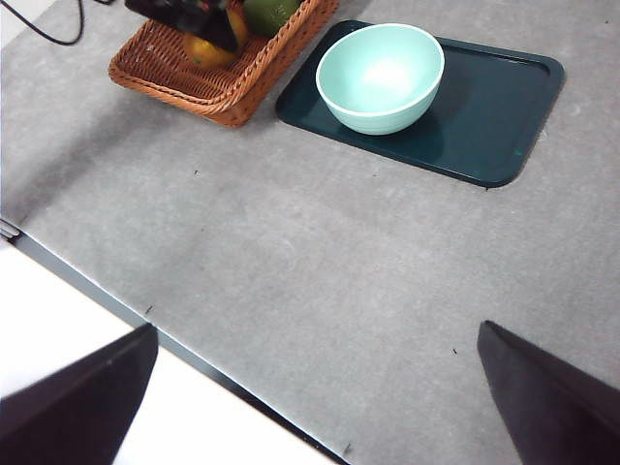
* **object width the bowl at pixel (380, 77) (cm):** 12
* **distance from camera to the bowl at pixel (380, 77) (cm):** 47
